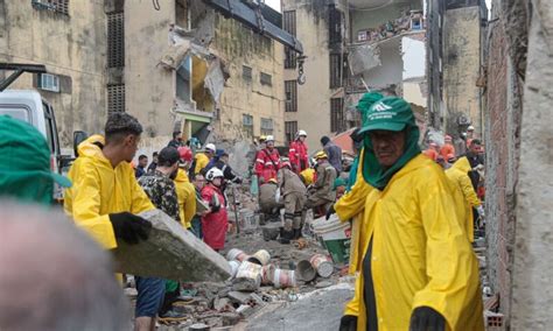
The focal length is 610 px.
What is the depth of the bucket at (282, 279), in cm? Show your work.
Edges: (272, 281), (296, 281)
True size: about 30.7 cm
Size in the image = 296 - 272 = 24 px
Distance = focal length * true size / size in the image = 610 * 30.7 / 24 = 780.3 cm
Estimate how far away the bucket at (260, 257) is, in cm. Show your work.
Edges: (248, 258), (270, 258)
True size: about 31.5 cm
Size in the image = 270 - 248 = 22 px
Distance = focal length * true size / size in the image = 610 * 31.5 / 22 = 873.4 cm
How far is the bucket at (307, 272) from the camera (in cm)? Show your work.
Edges: (305, 259), (305, 283)
True size: about 33.0 cm
Size in the image = 283 - 259 = 24 px
Distance = focal length * true size / size in the image = 610 * 33.0 / 24 = 838.8 cm
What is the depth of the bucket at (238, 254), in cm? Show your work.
Edges: (225, 254), (248, 256)
True size: about 32.5 cm
Size in the image = sqrt((248 - 225)^2 + (256 - 254)^2) = 23 px
Distance = focal length * true size / size in the image = 610 * 32.5 / 23 = 862.0 cm
